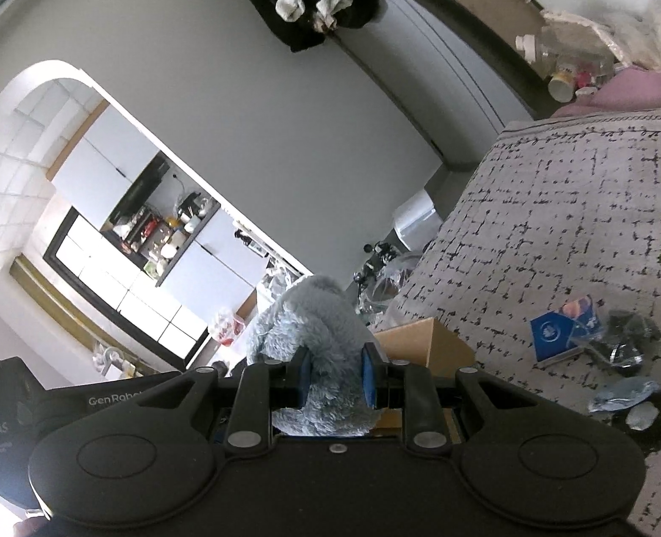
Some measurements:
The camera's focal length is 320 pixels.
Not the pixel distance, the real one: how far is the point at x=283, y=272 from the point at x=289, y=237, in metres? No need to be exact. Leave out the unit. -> 0.39
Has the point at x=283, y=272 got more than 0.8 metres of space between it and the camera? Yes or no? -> yes
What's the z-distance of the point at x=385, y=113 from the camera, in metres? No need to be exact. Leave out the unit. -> 1.40
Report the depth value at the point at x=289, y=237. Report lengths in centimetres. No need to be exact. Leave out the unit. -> 134
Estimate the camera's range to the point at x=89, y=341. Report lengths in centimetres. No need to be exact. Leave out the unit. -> 230
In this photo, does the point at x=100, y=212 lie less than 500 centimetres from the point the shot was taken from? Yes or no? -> yes
